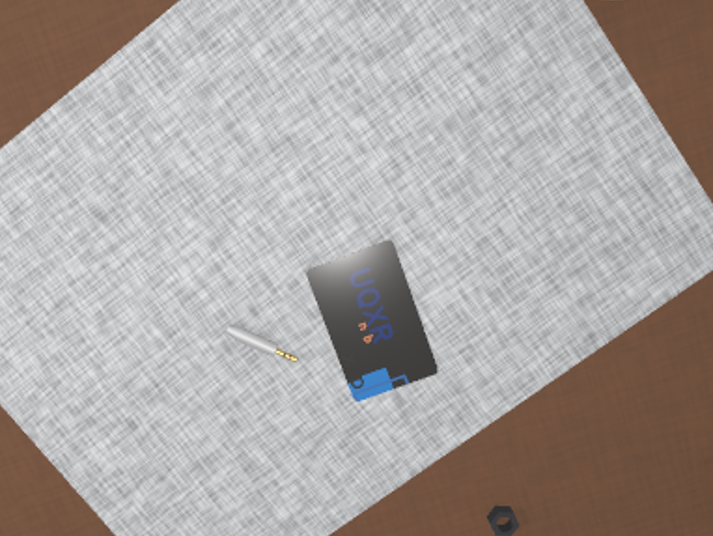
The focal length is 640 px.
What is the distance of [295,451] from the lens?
39.0 centimetres

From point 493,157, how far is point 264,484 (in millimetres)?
239

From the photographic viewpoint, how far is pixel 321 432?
39.0cm

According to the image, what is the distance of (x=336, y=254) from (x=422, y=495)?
6.32 inches

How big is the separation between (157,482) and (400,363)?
16.8 centimetres

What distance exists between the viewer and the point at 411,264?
1.245ft

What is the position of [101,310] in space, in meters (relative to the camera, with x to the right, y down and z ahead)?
(-0.151, 0.025, 0.373)

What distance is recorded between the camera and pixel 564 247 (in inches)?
15.10

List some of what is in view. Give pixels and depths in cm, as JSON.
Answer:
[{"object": "plug", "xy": [258, 342], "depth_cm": 37.2}, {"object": "card", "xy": [372, 320], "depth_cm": 38.2}, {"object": "nut", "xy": [508, 525], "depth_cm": 40.0}]

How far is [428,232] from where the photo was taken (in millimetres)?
378

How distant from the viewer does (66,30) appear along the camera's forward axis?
0.352 meters

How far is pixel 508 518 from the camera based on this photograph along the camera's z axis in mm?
404

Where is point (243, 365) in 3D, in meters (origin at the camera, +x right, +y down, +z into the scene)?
(-0.068, 0.058, 0.382)

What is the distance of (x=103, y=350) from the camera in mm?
376
